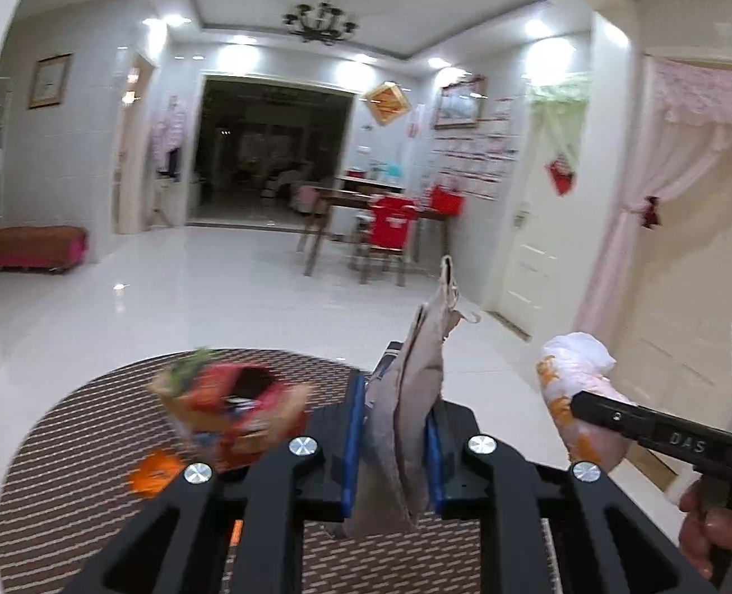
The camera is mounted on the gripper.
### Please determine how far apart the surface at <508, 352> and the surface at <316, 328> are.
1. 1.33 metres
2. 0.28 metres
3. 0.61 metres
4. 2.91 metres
1

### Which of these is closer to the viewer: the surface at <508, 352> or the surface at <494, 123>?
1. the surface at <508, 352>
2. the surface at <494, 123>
1

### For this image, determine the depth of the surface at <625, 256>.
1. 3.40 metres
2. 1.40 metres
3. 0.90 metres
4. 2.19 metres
2

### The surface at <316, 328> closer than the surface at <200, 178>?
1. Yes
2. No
1

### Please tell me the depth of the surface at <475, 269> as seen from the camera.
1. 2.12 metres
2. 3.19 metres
2

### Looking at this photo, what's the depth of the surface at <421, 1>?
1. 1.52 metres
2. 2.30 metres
2

